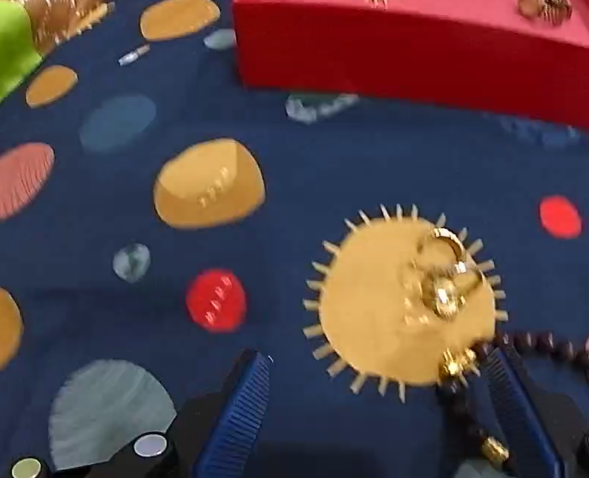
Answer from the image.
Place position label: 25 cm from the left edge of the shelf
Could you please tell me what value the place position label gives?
The place position label gives 25 cm from the left edge of the shelf.
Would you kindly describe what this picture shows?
A gripper is held over a dark blue cloth printed with planet-like circles and a sun, with some jewellery lying on it near a red container.
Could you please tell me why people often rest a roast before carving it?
Resting a roast helps the meat keep more of its juices when it is carved.
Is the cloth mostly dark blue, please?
Yes, the cloth is mostly dark blue.
What is the distance between the spot at pixel <510, 17> and the red tray located at <449, 65>, measured point to point? Use inches.
5.3 in
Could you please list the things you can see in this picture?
I can see a red box or tray, gold-coloured jewellery, a string of dark beads, a patterned dark blue cloth and the gripper's fingers.
camera to the red tray located at <449, 65> distance pls
Use inches.
7.3 in
Which one is more distant from the lens: the spot at pixel <471, 348> or the spot at pixel <311, 5>?
the spot at pixel <311, 5>
